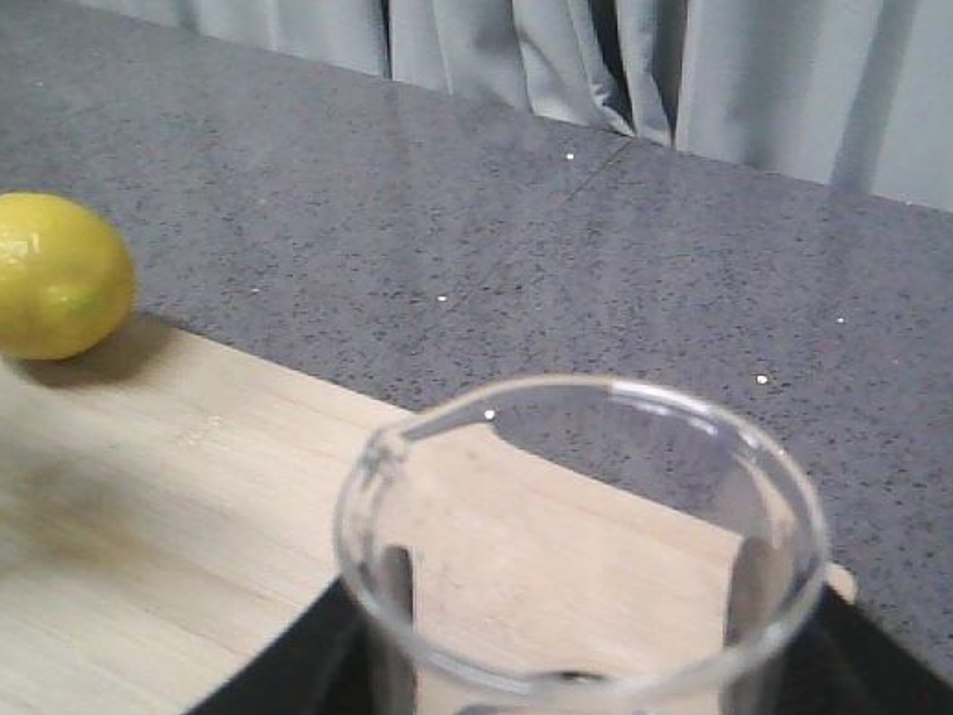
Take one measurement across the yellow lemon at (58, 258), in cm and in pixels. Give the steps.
Actual size: about 6.2 cm
Edge pixels: (58, 196), (58, 358)
Size in pixels = 358 - 196 = 162 px
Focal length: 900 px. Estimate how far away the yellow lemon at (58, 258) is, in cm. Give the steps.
Depth = focal length * actual size / size in pixels = 900 * 6.2 / 162 = 34.4 cm
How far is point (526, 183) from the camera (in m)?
0.562
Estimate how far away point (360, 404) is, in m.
0.362
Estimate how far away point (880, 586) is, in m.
0.323
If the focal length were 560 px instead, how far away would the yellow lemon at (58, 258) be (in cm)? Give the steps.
Depth = focal length * actual size / size in pixels = 560 * 6.2 / 162 = 21.4 cm
